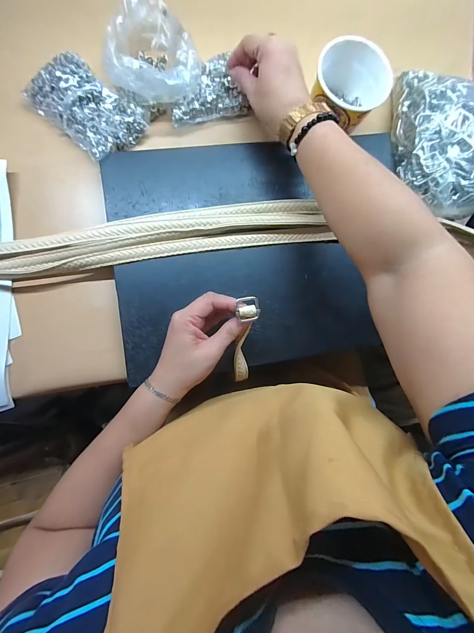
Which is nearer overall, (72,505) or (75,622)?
(75,622)

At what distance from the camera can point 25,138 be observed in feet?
1.190

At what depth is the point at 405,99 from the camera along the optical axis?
40.2 centimetres

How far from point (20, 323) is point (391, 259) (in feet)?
1.401

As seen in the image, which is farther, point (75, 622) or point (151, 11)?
point (151, 11)

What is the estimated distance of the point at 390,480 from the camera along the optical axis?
0.177 meters

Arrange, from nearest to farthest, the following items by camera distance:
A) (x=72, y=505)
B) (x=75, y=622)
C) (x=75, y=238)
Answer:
1. (x=75, y=622)
2. (x=72, y=505)
3. (x=75, y=238)

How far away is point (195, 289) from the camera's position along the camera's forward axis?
371 mm

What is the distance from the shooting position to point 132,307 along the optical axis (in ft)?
1.157

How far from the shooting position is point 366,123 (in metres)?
0.456

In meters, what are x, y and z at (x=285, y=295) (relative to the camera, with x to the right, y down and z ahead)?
(0.066, -0.029, 0.379)

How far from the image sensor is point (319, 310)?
1.233 feet

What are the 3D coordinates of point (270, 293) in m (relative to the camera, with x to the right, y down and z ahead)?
(0.045, -0.031, 0.378)

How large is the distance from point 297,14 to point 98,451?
2.282ft

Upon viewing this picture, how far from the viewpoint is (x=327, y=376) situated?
0.512 meters

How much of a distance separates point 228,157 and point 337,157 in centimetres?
16.6

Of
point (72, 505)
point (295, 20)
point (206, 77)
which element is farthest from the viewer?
point (295, 20)

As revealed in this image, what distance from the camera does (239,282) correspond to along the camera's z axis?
1.232 ft

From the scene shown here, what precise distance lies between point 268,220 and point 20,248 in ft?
1.010

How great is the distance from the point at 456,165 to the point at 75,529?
61.6cm

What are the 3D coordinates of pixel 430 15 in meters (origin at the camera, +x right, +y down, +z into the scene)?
(0.308, -0.477, 0.447)

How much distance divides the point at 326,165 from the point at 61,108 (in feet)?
1.102
